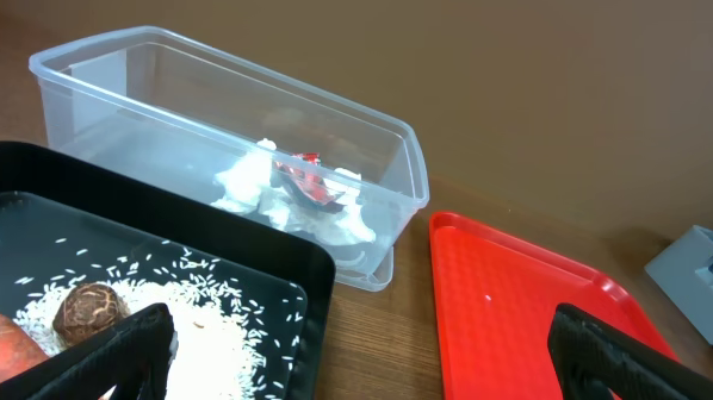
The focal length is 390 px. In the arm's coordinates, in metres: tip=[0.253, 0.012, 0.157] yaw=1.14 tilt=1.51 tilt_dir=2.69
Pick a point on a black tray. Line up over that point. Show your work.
Black tray: pixel (56, 198)
Spot straight below the gripper: below the picture
Gap right in the picture ≈ -0.198 m
Gap up in the picture ≈ 0.193 m
Picture right, in the arm's axes = (cos(yaw), sin(yaw)) = (cos(1.14), sin(1.14)) = (0.418, 0.909)
Picture up, in the arm's axes = (-sin(yaw), cos(yaw)) = (-0.909, 0.418)
Move = gap right × picture right + gap up × picture up = -0.198 × (0.418, 0.909) + 0.193 × (-0.909, 0.418) = (-0.258, -0.099) m
New position = tip + move = (0.253, 0.012) + (-0.258, -0.099) = (-0.005, -0.087) m
Length of the move = √((-0.258)² + (-0.099)²) = 0.276 m
Lined up before moving (within 0.02 m)? 0.276 ≥ 0.02, so no
